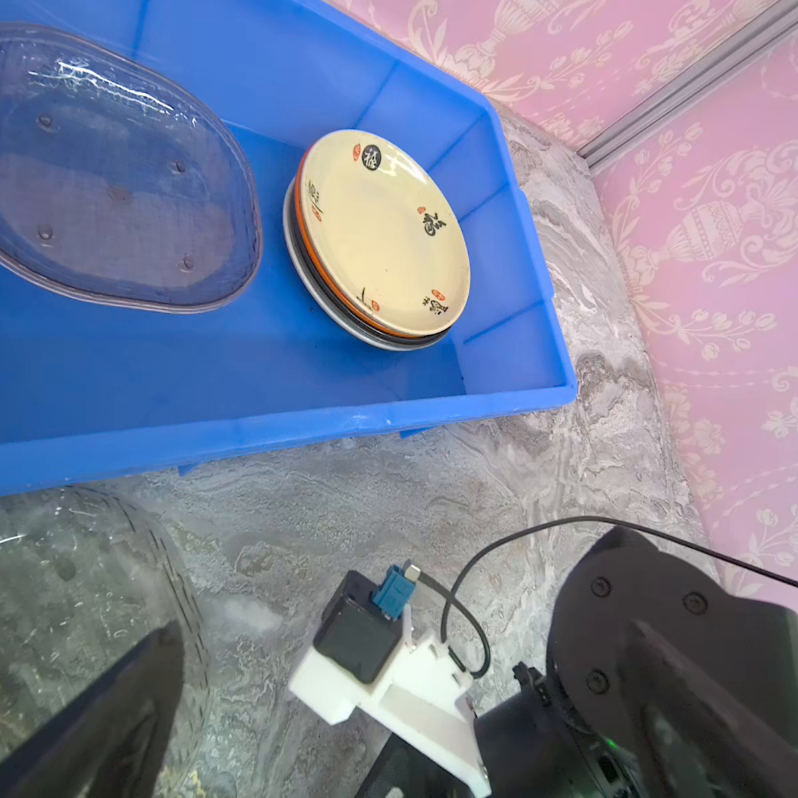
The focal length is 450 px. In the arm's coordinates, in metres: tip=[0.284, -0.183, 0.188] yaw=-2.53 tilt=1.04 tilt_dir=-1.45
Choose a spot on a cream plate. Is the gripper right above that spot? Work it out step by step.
Cream plate: pixel (380, 231)
Going straight down, the gripper lands at: (188, 616)
Offset right in the picture ≈ 0.092 m
Offset up in the picture ≈ 0.247 m
Picture right, in the arm's axes = (cos(yaw), sin(yaw)) = (cos(-2.53), sin(-2.53)) = (-0.819, -0.574)
Picture up, in the arm's axes = (-sin(yaw), cos(yaw)) = (0.574, -0.819)
Move = offset right × picture right + offset up × picture up = 0.092 × (-0.819, -0.574) + 0.247 × (0.574, -0.819) = (0.066, -0.255) m
Goal = tip + move = (0.284, -0.183) + (0.066, -0.255) = (0.350, -0.438) m
Distance to move = √(0.066² + (-0.255)²) = 0.263 m
Lined up (within 0.02 m)? 0.263 ≥ 0.02, so no
